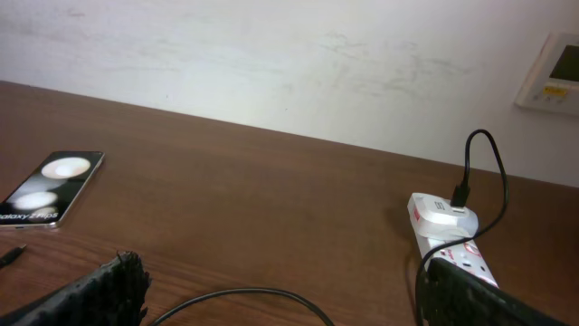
To be level with the phone, the gripper must still advance 21.3 centimetres.
Aligning the TCP with the phone requires a shift to the left.
